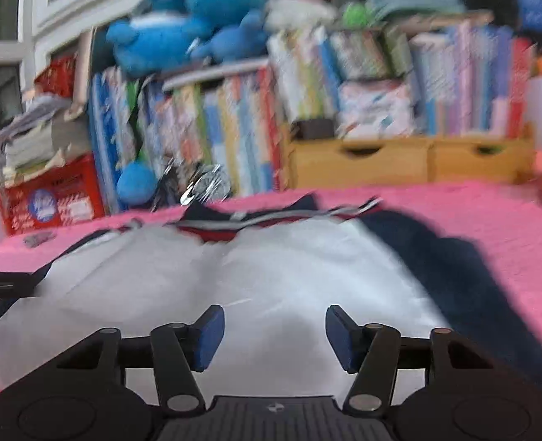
The camera is separated from the spot at <287, 127> by 19.8 inches.
The spot at <480, 69> sits deeper in the scene than the spot at <526, 259>, by 6.8 inches.
Measured from the camera, the spot at <179, 37> is 18.7 inches away.
